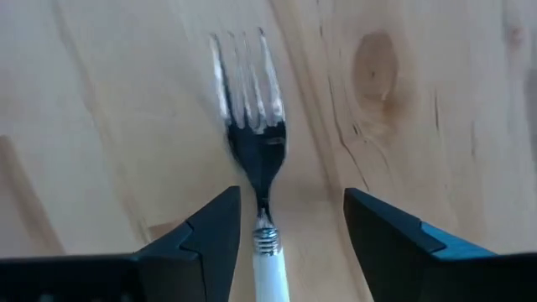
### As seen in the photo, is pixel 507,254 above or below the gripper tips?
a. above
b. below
b

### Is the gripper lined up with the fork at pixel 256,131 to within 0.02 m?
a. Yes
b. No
b

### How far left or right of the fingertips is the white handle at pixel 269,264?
left: 1.2 cm

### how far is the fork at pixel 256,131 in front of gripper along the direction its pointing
0.7 cm

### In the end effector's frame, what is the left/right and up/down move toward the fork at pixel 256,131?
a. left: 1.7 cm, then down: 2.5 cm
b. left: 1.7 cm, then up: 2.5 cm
b

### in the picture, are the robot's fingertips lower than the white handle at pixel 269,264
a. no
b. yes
a

